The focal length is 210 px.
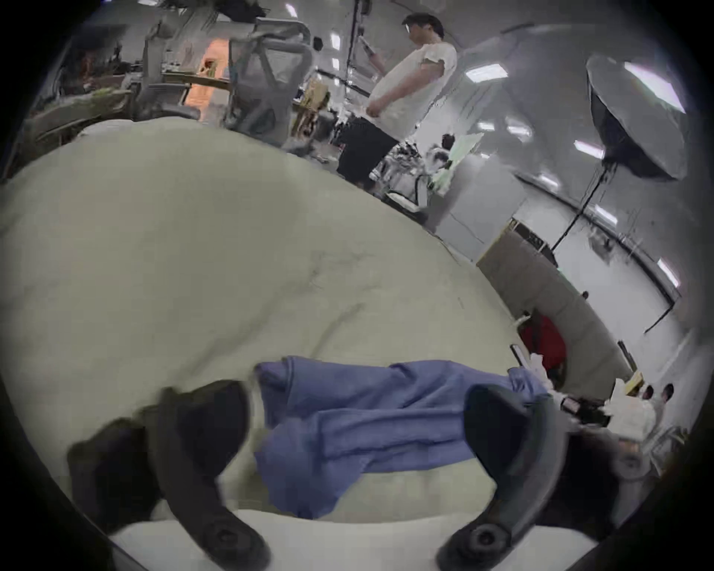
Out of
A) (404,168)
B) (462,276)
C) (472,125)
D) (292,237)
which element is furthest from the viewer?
(472,125)

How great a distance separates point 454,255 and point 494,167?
2580 millimetres

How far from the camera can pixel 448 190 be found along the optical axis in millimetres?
3132

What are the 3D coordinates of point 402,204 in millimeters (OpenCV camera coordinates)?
(628, -1141, 2775)

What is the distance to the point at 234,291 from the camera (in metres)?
0.192

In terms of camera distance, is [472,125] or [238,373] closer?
[238,373]

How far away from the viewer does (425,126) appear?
4.208 metres

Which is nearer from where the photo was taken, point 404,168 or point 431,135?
point 404,168

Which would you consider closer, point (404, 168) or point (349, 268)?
point (349, 268)

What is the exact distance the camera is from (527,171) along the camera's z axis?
540.0 centimetres

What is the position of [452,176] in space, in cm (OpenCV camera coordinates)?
(167.0, -193.2, 317.4)

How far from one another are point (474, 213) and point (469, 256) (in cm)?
76.3

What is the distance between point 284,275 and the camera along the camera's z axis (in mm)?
250

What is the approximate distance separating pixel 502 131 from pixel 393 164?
520.8cm

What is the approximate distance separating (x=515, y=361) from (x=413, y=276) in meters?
0.474

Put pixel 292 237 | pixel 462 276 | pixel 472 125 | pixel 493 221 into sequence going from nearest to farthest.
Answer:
pixel 292 237, pixel 462 276, pixel 493 221, pixel 472 125

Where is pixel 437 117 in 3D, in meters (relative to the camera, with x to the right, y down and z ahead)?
(2.016, -4.277, 4.001)

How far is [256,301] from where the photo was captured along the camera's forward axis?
201 millimetres

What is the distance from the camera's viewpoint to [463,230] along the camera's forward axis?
304.2 centimetres

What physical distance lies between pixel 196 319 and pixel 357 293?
217mm

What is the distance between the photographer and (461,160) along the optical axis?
300.9 cm

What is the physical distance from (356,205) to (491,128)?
7.686 meters

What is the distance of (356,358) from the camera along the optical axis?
225 mm
